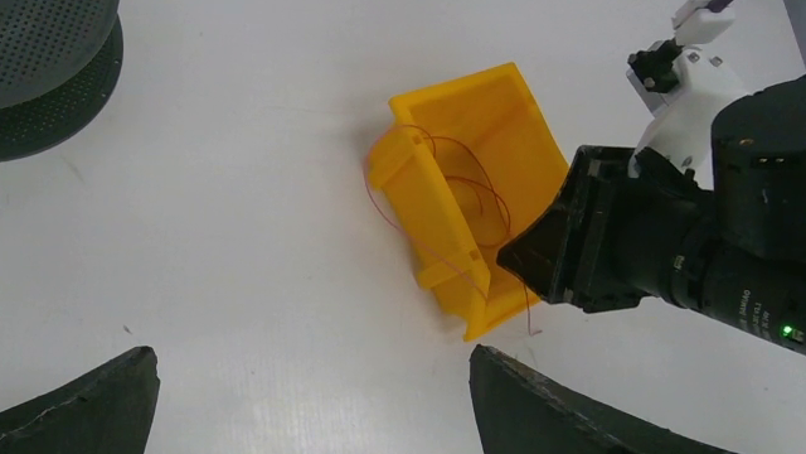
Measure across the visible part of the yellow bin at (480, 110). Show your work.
True size ≈ 12.9 cm
Edge pixels: (407, 231), (562, 156)
Size in the image = √((562 − 407)² + (231 − 156)²) = 172 px
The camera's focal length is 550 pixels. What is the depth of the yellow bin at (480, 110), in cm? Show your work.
Depth = focal length × true size ÷ size in the image = 550 × 12.9 ÷ 172 = 41.2 cm
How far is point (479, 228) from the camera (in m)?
0.467
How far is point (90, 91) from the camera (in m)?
0.393
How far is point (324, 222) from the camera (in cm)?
42.8
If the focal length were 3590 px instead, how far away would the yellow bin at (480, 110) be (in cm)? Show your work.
Depth = focal length × true size ÷ size in the image = 3590 × 12.9 ÷ 172 = 269.2 cm
